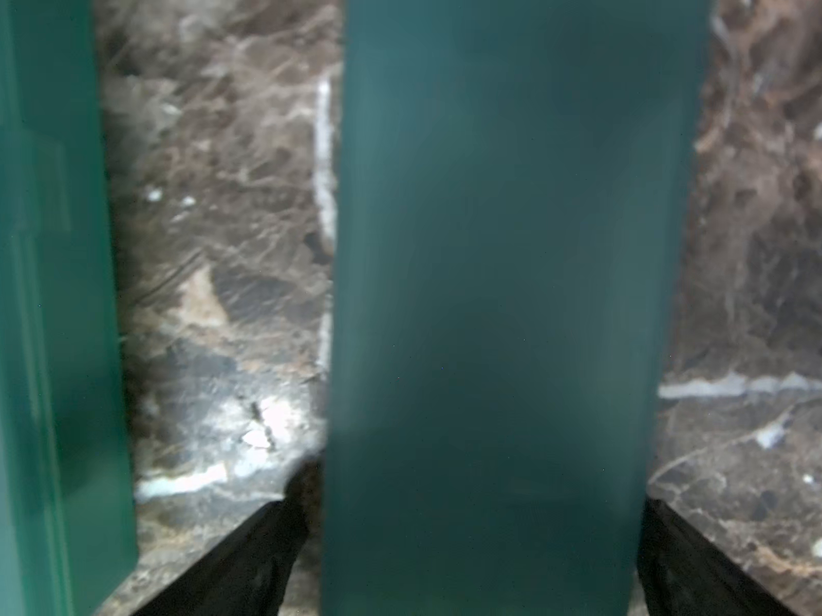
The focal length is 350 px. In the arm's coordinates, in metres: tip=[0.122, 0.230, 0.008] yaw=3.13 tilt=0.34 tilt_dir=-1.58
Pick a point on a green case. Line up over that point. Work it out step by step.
Green case: at (52, 484)
Going straight down, the gripper lands at: (462, 503)
Error right in the image: about -0.090 m
Error up in the image: about 0.017 m
Image right, in the arm's axes = (cos(yaw), sin(yaw)) = (cos(3.13), sin(3.13)) = (-1.000, 0.012)
Image up, in the arm's axes = (-sin(yaw), cos(yaw)) = (-0.012, -1.000)
Move = error right * image right + error up * image up = -0.090 * (-1.000, 0.012) + 0.017 * (-0.012, -1.000) = (0.090, -0.018) m
Goal = tip + move = (0.122, 0.230) + (0.090, -0.018) = (0.212, 0.212) m
Length of the move = sqrt(0.090^2 + (-0.018)^2) = 0.092 m
Lined up to begin with (within 0.02 m)? 0.092 >= 0.02, so no
